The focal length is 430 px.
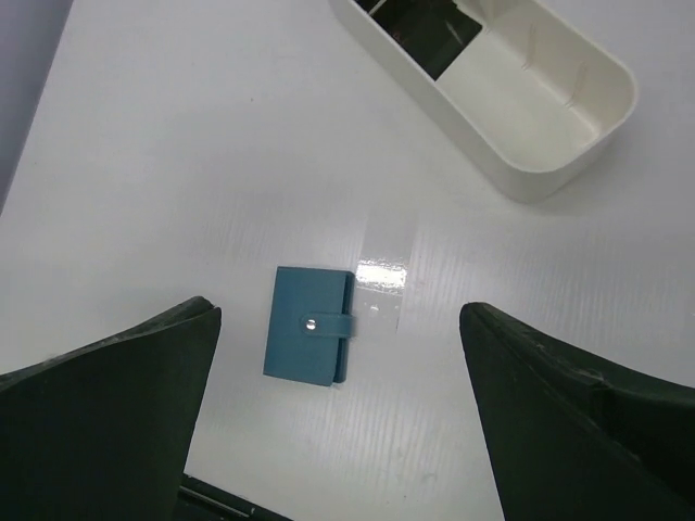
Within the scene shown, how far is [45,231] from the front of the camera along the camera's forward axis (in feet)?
1.712

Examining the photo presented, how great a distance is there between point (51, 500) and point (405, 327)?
328 mm

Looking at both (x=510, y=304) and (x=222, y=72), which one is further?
(x=222, y=72)

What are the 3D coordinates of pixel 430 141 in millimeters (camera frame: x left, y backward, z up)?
(-84, -409, 116)

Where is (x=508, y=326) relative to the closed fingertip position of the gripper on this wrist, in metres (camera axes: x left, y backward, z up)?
(-0.046, 0.036, 0.002)

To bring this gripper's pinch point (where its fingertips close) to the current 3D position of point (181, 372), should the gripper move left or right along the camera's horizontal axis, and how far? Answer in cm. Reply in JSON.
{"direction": "left", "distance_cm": 4.2}

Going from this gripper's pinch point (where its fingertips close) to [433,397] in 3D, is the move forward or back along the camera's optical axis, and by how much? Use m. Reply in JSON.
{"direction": "forward", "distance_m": 0.215}

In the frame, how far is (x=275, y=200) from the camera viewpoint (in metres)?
0.441

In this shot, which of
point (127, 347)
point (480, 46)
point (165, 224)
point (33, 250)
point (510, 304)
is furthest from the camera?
point (33, 250)

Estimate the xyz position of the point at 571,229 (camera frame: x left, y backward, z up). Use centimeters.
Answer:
(-19.5, -36.0, 2.8)

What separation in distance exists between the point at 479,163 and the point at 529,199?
0.053 m

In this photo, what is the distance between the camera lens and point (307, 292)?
1.292 ft

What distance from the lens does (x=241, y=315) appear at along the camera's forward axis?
42.5 cm

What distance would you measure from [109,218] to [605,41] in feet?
1.798

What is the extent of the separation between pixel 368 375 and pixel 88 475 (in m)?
0.320

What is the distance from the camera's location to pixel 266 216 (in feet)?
1.444

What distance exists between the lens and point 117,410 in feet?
0.278

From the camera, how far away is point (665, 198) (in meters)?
0.347

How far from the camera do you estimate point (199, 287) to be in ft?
1.457

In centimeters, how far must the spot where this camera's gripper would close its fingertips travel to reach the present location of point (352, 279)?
25.0

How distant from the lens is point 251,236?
0.440 meters

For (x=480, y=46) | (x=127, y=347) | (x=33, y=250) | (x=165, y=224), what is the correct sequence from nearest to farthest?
1. (x=127, y=347)
2. (x=480, y=46)
3. (x=165, y=224)
4. (x=33, y=250)

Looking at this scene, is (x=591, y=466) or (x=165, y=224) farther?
(x=165, y=224)

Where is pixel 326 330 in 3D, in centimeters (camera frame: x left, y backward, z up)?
(1.5, -37.9, -6.0)

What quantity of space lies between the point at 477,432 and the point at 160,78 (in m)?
0.528

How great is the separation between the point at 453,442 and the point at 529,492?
280 mm

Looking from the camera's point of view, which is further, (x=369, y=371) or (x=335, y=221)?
(x=335, y=221)
